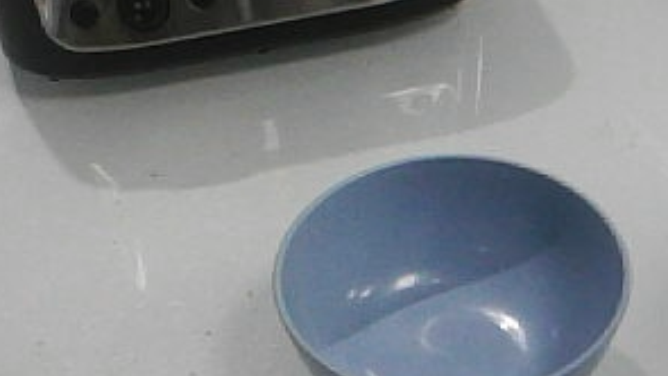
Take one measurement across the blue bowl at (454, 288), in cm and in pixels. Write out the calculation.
Physical span ≈ 13.1 cm
Opposite edges: (277, 296), (626, 296)
Apparent span = 626 - 277 = 349 px
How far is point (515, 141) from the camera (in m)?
0.563
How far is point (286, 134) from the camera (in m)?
0.575
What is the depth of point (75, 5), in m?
0.569
